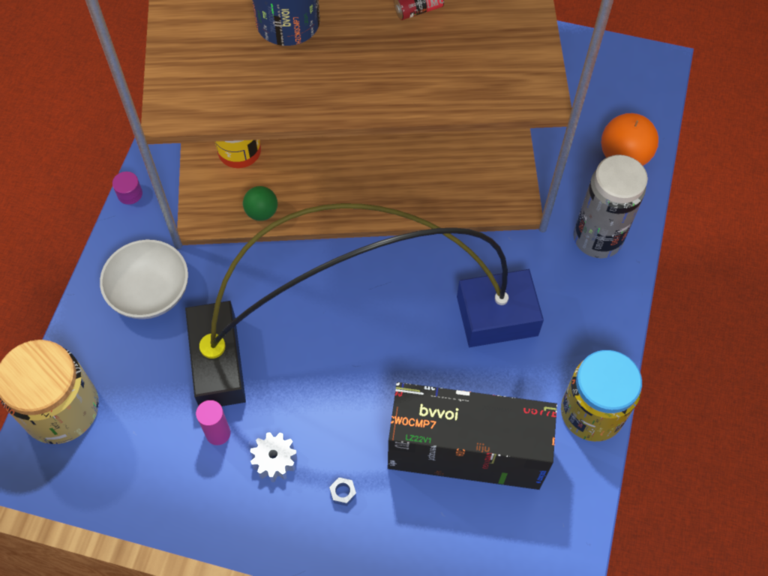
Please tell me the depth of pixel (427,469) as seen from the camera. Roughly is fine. 1119 millimetres or so.
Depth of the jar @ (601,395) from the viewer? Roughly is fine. Somewhere near 1071 millimetres.
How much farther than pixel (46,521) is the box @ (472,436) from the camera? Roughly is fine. The box @ (472,436) is 212 millimetres farther back.
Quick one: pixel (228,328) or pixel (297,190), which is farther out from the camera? Pixel (297,190) is farther.
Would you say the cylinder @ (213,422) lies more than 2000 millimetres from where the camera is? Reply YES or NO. NO
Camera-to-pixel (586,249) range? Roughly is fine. Estimated at 1250 millimetres.
